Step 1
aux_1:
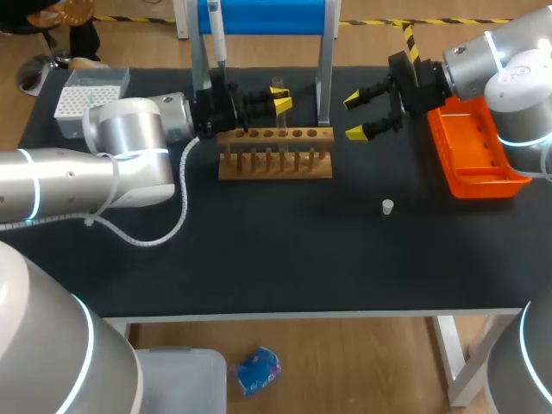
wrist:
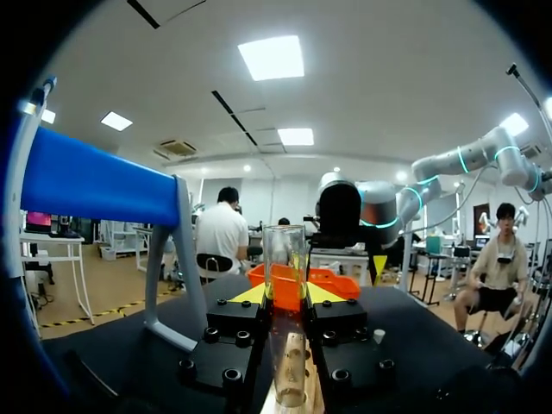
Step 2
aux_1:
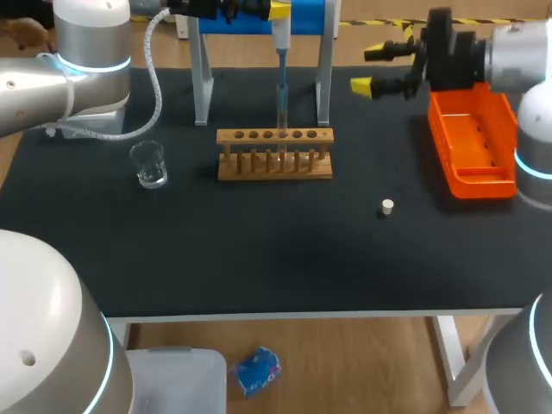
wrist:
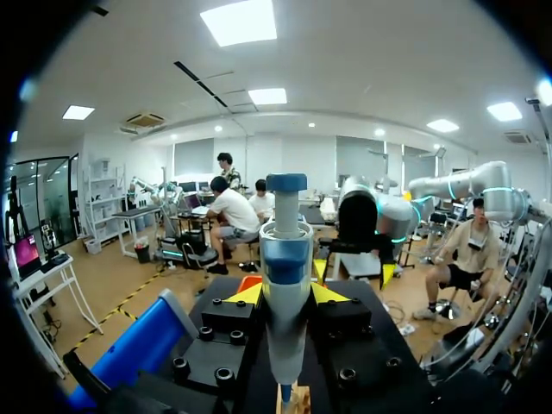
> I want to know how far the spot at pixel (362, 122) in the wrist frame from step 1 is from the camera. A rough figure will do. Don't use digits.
Two hundred forty-three centimetres.
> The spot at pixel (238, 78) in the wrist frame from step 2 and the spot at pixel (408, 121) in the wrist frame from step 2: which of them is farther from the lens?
The spot at pixel (408, 121) in the wrist frame from step 2.
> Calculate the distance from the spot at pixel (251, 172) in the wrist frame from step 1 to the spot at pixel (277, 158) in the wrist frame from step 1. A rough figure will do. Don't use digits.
One hundred thirty-six centimetres.
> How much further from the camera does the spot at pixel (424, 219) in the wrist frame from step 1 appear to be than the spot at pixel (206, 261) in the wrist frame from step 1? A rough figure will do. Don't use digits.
Three hundred thirty-two centimetres.
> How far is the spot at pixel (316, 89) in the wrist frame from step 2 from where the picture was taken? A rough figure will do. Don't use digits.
Two hundred thirty-four centimetres.
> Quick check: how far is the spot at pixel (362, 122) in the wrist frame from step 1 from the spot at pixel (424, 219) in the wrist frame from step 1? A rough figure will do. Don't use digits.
Four hundred twenty-eight centimetres.
